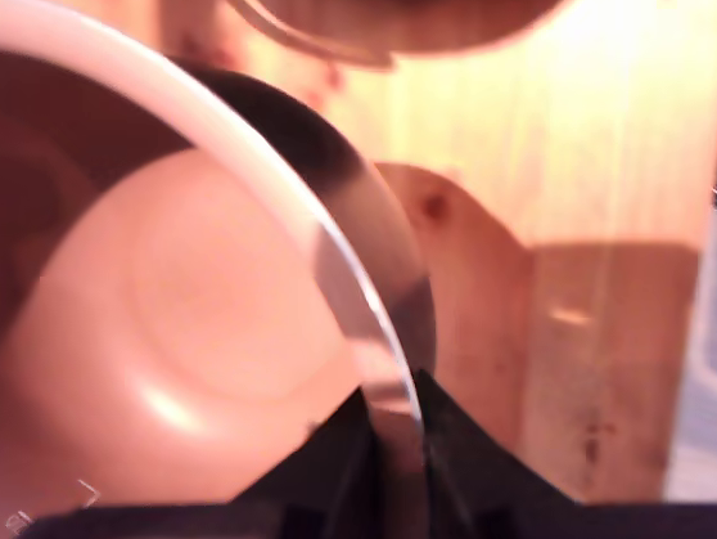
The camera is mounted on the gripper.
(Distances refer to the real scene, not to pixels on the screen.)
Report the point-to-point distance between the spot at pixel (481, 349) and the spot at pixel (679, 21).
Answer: About 221mm, straight-line.
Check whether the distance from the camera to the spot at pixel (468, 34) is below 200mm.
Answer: no
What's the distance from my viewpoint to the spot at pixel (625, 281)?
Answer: It's roughly 341mm from the lens.
